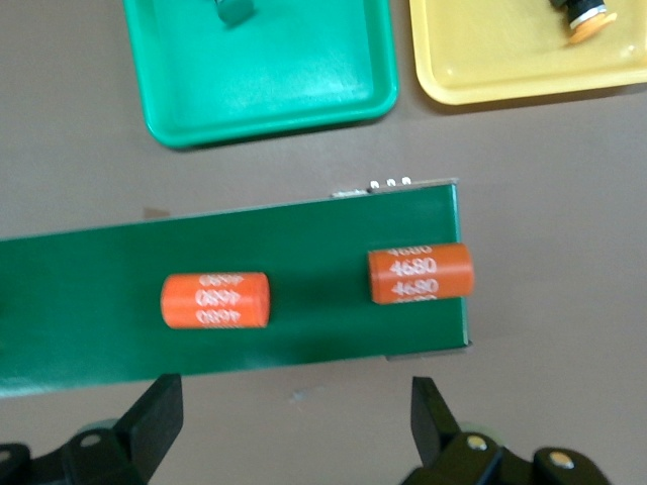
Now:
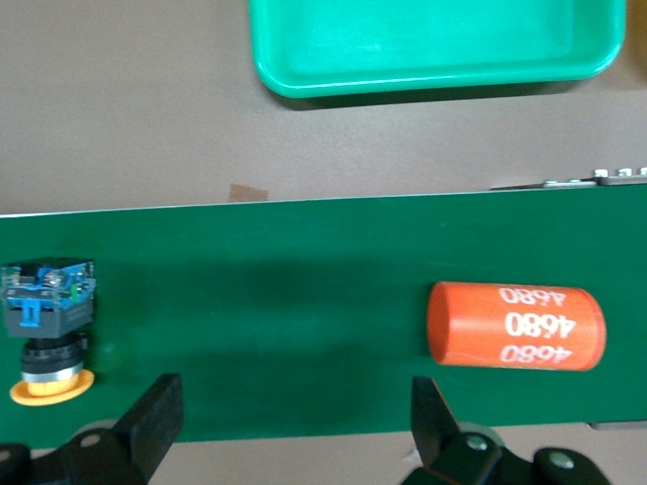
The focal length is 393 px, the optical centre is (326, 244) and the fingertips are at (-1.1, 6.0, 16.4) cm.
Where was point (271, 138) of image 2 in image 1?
[169, 174]
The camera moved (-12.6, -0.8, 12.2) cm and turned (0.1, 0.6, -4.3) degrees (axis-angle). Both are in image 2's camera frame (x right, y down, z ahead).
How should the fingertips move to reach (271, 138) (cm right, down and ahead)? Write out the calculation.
Match in image 1: (169, 174)
Lens distortion: small
Without the rotation = (169, 174) rotated by (-0.1, -0.6, 4.3) degrees = (170, 163)
Parallax in x = 170 - 271 = -101 px
Pixels from centre = 170 - 326 = -156 px
Depth = (focal length * move right - pixels from centre * move ahead) / parallax = (393 * (-12.6) - (-156) * 12.2) / (-101) = (-4951.8 - (-1903.2)) / (-101) = -3048.6 / (-101) = 30.2 cm
Right of the camera = (x - centre x) * depth / focal length = (271 - 326) * 30.2 / 393 = -4.2 cm
Down from the camera = (y - centre y) * depth / focal length = (138 - 244) * 30.2 / 393 = -8.1 cm
From the fingertips = (right, down, depth) - fingertips = (-4.2, -8.1, 30.2) - (-1.1, 6.0, 16.4) = (-3.1, -14.1, 13.8) cm
Between the fingers? no
